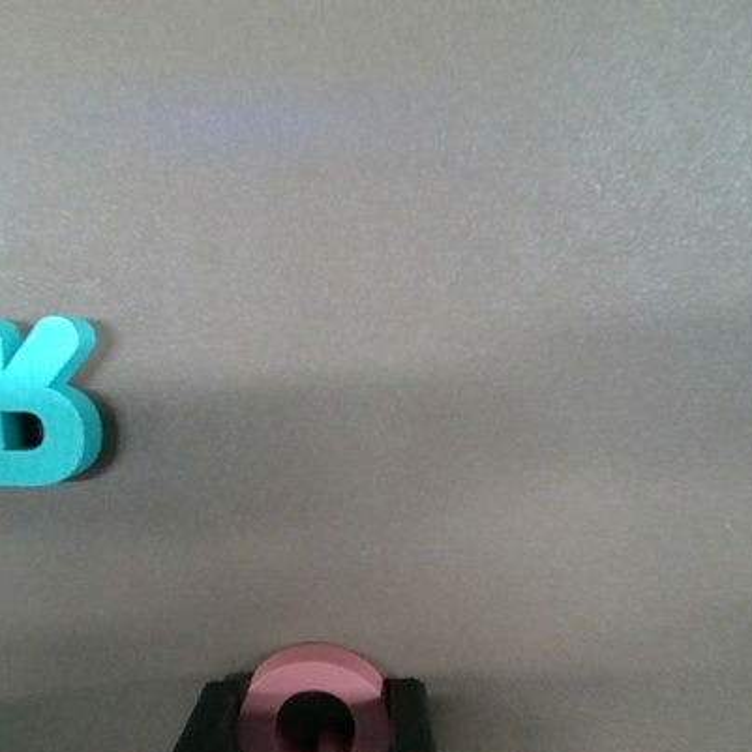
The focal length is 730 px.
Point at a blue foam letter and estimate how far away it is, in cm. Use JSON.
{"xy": [14, 379], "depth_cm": 14.2}
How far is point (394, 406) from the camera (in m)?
0.144
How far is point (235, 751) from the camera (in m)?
0.151
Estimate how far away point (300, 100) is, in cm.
13.5
